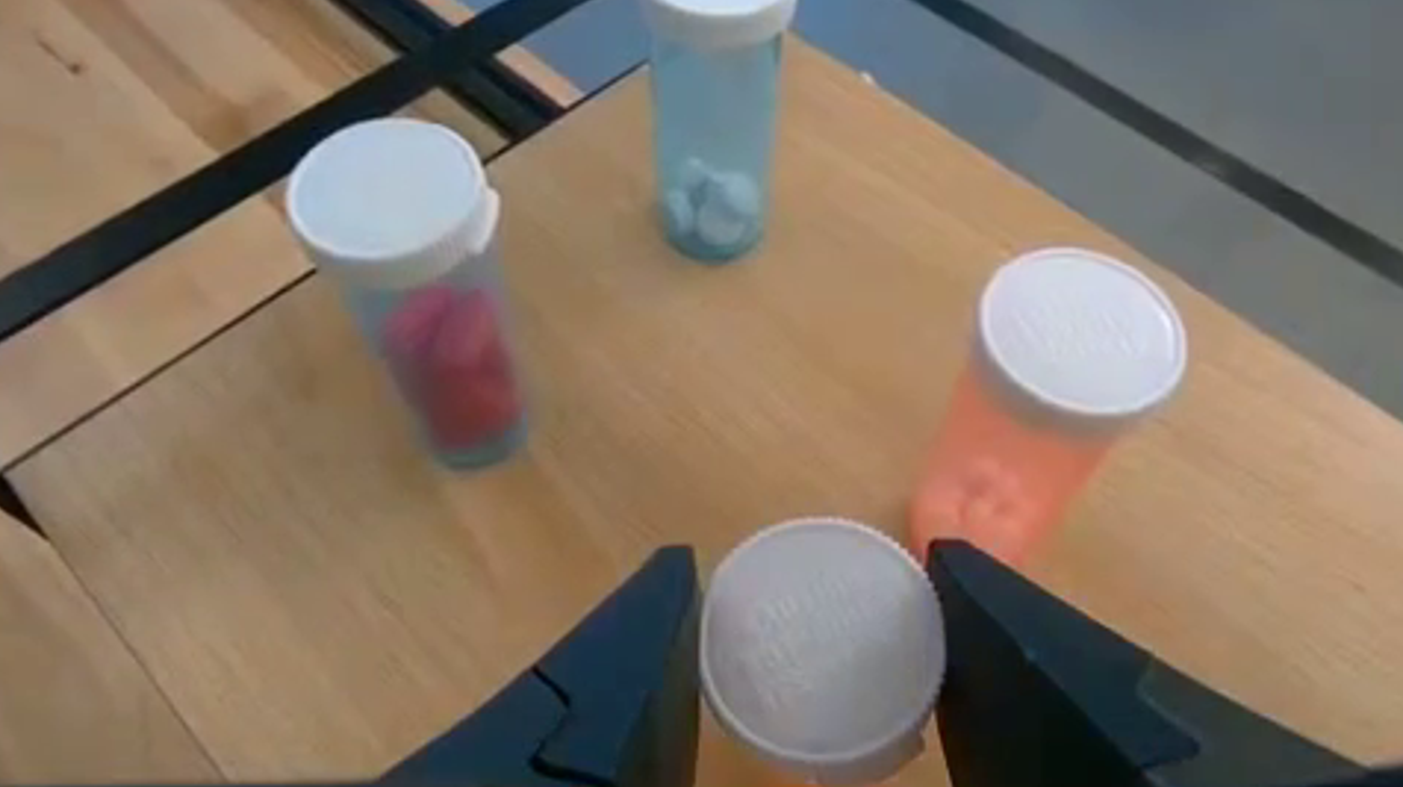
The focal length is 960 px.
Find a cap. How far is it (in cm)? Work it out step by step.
Location: (823, 635)
Opposite edges: (784, 769), (856, 526)
Size in pixels = √((856 − 784)² + (769 − 526)²) = 253 px
Physical size ≈ 2.6 cm
Distance = focal length × physical size / size in pixels = 960 × 2.6 / 253 = 9.9 cm
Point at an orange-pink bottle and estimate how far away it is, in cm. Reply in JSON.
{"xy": [1080, 343], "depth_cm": 11.8}
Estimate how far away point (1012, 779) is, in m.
0.078
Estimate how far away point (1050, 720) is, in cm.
7.1
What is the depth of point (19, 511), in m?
0.171
